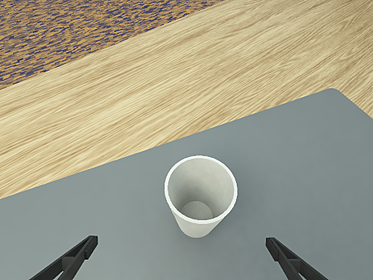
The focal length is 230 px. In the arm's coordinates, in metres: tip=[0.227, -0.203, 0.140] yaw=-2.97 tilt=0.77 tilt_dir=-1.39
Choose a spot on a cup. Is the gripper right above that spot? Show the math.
Cup: pixel (199, 194)
Spot straight below the gripper: (182, 270)
Error right in the image: about 0.020 m
Error up in the image: about 0.083 m
Image right, in the arm's axes = (cos(yaw), sin(yaw)) = (cos(-2.97), sin(-2.97)) = (-0.985, -0.171)
Image up, in the arm's axes = (-sin(yaw), cos(yaw)) = (0.171, -0.985)
Move = error right * image right + error up * image up = 0.020 * (-0.985, -0.171) + 0.083 * (0.171, -0.985) = (-0.006, -0.085) m
Target = tip + move = (0.227, -0.203) + (-0.006, -0.085) = (0.221, -0.288) m
Length of the move = sqrt((-0.006)^2 + (-0.085)^2) = 0.085 m
Lined up (within 0.02 m)? 0.085 >= 0.02, so no
